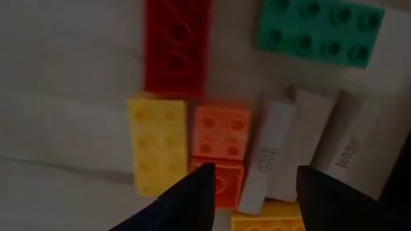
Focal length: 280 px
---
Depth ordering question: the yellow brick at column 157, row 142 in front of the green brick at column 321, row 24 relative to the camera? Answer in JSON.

{"answer": false}

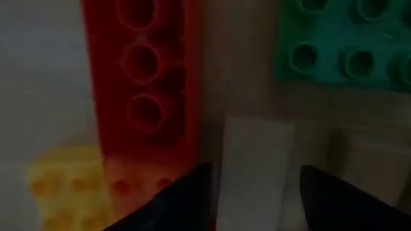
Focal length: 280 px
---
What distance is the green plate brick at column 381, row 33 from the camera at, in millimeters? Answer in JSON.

{"answer_mm": 78}

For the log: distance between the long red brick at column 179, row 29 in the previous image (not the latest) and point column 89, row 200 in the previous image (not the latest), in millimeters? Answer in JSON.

{"answer_mm": 138}

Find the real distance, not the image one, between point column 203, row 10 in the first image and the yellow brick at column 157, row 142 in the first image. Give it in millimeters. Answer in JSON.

{"answer_mm": 76}

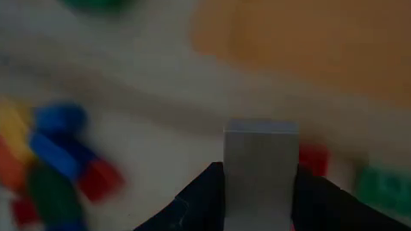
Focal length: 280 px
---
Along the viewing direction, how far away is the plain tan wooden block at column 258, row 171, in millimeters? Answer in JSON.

{"answer_mm": 92}

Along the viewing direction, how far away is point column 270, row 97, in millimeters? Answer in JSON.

{"answer_mm": 249}

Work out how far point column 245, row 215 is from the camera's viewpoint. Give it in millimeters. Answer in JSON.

{"answer_mm": 96}

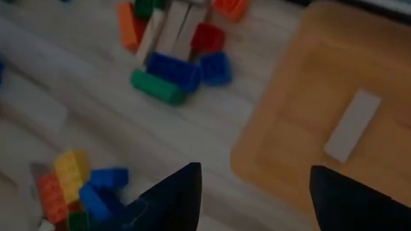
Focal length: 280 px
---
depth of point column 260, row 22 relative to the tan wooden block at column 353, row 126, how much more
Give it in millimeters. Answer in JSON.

{"answer_mm": 75}

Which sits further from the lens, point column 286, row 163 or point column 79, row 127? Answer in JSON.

{"answer": "point column 79, row 127"}

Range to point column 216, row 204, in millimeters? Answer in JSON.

{"answer_mm": 324}

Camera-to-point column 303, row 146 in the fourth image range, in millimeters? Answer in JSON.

{"answer_mm": 302}

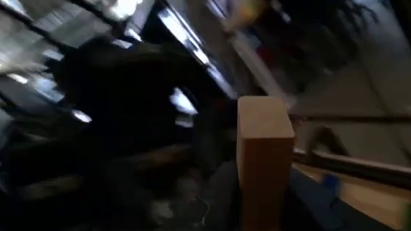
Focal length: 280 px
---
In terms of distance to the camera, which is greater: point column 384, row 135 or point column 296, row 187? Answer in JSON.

{"answer": "point column 384, row 135"}

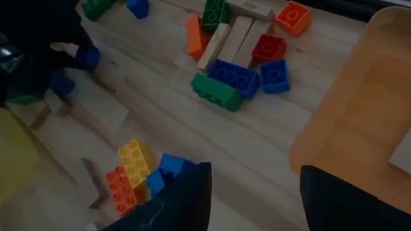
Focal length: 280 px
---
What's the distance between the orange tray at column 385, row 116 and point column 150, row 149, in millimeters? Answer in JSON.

{"answer_mm": 298}

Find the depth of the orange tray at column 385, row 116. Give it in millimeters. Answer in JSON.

{"answer_mm": 280}

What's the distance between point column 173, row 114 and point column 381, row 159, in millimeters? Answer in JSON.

{"answer_mm": 267}

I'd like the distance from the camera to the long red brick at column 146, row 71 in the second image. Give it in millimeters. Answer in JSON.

{"answer_mm": 94}

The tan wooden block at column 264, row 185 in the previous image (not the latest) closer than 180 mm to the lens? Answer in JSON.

{"answer": true}

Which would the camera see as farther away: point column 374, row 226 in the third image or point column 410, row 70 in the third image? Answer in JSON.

{"answer": "point column 410, row 70 in the third image"}

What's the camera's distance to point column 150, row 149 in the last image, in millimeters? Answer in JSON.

{"answer_mm": 403}

